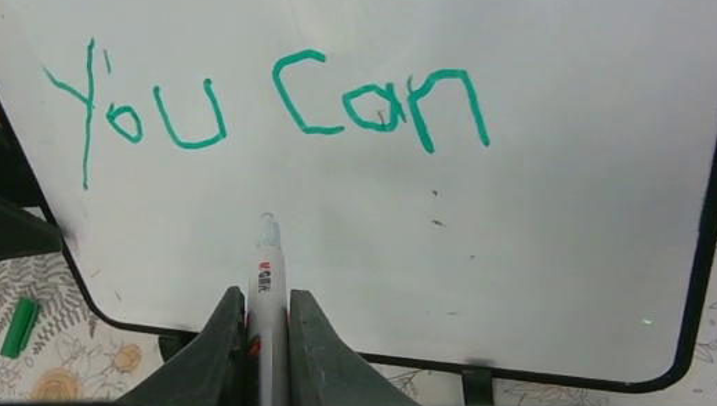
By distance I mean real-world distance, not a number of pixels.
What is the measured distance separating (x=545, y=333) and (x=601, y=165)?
79mm

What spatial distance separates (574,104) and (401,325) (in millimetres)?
123

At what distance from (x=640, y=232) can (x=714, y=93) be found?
52mm

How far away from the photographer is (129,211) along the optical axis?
286 mm

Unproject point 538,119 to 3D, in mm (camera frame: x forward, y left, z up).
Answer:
(212, -59, 28)

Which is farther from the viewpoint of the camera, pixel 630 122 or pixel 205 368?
pixel 630 122

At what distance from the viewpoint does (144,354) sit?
0.348 meters

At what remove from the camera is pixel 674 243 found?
0.222m

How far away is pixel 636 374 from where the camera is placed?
25.6cm

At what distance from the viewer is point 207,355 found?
0.306 feet

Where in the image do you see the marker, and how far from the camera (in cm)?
[270, 272], 15.5 cm

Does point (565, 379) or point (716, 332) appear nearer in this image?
point (565, 379)

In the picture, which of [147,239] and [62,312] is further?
[62,312]

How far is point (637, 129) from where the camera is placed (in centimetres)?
20.6

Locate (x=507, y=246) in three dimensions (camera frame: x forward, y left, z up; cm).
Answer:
(24.0, -5.6, -1.7)

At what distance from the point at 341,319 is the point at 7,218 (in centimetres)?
17.4

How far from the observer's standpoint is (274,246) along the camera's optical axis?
0.175 metres

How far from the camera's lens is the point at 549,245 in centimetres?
23.6
